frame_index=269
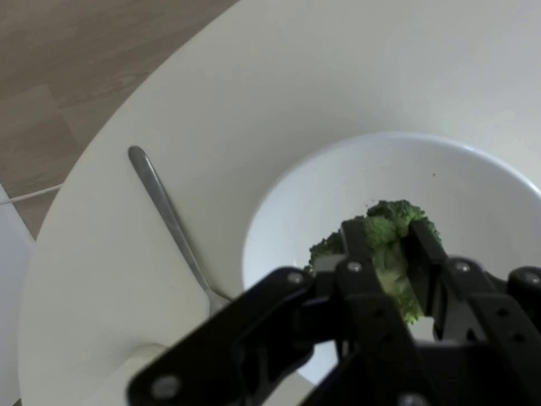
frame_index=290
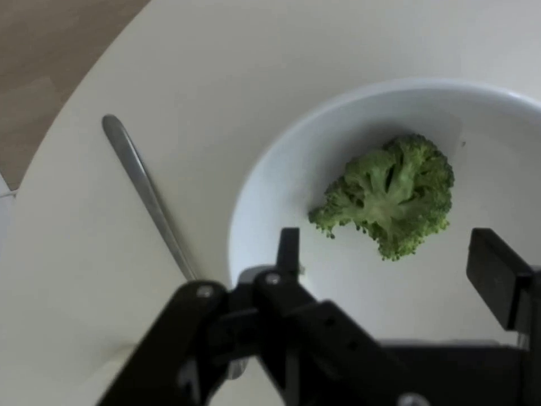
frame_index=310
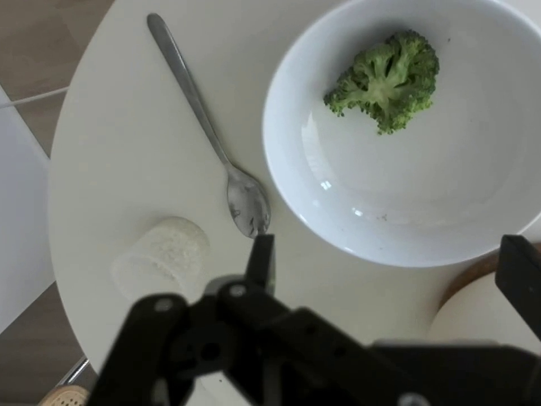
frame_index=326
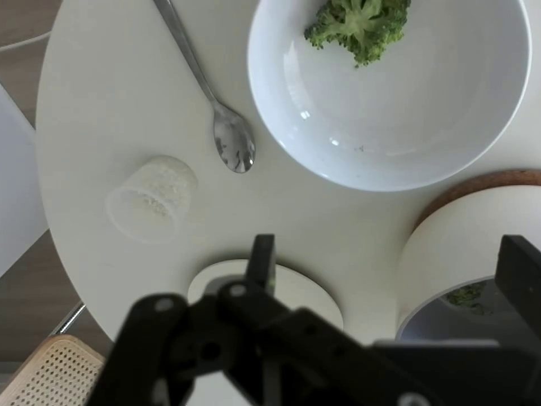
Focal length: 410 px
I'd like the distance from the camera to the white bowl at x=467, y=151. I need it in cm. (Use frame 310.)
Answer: I'd say 27.6 cm.
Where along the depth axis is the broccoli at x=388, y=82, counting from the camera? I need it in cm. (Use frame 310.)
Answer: 24.1 cm, roughly.
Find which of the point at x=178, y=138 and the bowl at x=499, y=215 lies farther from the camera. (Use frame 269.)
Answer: The point at x=178, y=138 is deeper.
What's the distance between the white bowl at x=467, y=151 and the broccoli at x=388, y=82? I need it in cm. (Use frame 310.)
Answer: roughly 8.3 cm
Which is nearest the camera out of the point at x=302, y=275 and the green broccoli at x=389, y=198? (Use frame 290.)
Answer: That would be the green broccoli at x=389, y=198.
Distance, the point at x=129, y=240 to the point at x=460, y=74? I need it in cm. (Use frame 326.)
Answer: roughly 41.6 cm
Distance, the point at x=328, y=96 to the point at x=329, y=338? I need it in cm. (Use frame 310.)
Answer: It comes to 21.6 cm.
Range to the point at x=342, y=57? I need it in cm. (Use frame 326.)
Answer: I'd estimate 31.4 cm.
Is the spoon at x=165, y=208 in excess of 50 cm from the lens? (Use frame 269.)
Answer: nope
